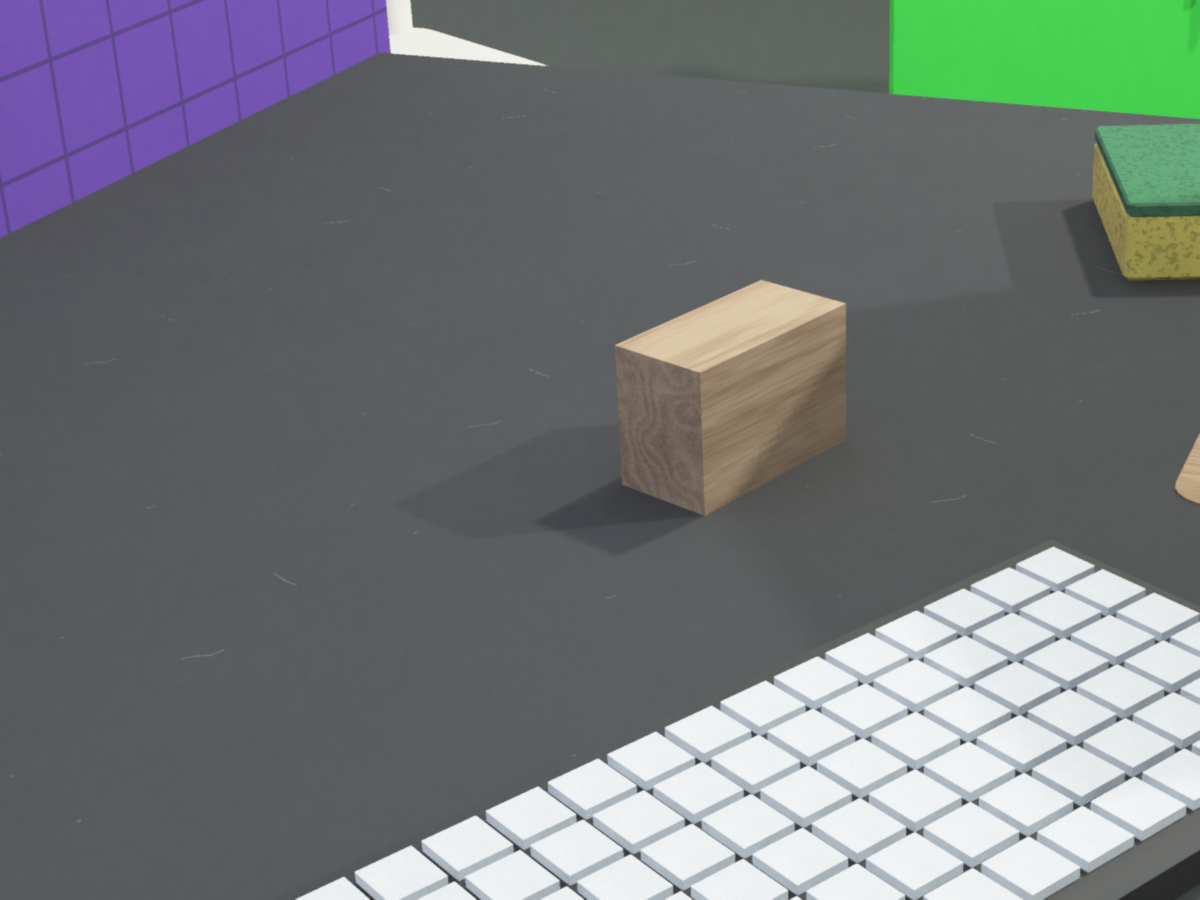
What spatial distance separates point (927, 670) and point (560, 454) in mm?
211

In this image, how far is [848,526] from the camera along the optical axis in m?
0.698

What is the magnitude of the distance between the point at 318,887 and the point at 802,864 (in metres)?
0.115

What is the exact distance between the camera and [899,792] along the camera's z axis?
53.2cm

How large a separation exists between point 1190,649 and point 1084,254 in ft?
1.163

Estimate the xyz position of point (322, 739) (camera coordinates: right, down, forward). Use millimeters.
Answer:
(-77, 81, 599)

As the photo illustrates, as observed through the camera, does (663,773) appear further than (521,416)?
No

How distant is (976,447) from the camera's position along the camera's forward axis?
29.39 inches

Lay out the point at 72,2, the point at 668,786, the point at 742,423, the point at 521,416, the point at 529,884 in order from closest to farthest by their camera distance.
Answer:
the point at 529,884 → the point at 668,786 → the point at 742,423 → the point at 521,416 → the point at 72,2

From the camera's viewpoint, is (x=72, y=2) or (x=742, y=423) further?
(x=72, y=2)

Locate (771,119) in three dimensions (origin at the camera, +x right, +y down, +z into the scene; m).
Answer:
(0.089, -0.171, 1.112)

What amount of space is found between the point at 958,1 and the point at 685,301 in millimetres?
1930

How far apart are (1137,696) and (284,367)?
1.299ft

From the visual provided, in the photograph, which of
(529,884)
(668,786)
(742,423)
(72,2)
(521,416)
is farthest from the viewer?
(72,2)

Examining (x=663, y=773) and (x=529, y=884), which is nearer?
(x=529, y=884)

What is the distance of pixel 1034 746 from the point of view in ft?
1.796

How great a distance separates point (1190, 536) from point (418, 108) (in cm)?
60.0

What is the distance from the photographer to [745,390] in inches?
27.86

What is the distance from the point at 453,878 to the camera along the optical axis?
1.687 ft

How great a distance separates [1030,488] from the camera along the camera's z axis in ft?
2.349

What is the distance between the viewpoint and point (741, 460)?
716mm

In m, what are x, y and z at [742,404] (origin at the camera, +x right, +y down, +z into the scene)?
(0.047, -0.015, 0.709)

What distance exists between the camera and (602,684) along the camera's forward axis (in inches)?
24.31
